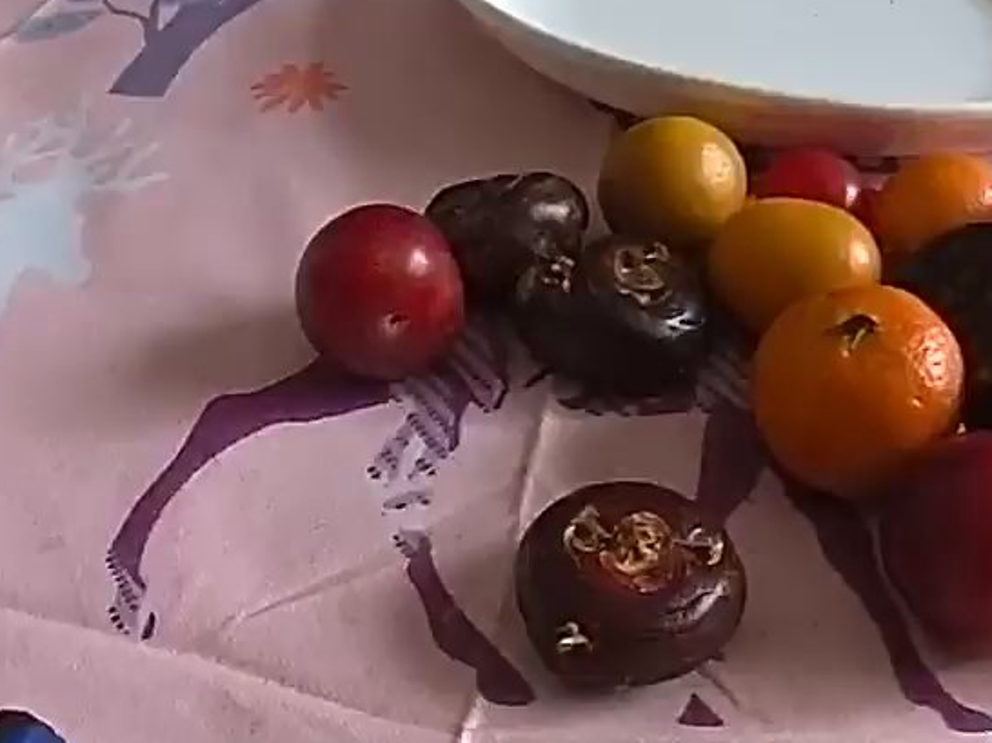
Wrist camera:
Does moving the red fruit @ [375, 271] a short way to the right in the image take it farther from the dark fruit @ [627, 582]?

no

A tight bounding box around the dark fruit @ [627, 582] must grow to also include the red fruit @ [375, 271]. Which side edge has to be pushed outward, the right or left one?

left

